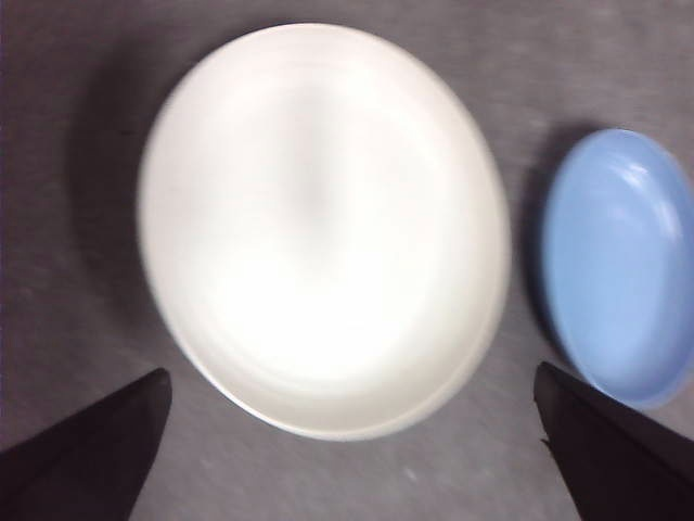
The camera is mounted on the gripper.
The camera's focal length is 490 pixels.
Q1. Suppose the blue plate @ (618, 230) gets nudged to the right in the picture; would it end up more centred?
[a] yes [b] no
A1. [b] no

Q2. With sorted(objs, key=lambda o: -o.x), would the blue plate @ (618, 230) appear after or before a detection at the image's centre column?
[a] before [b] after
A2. [a] before

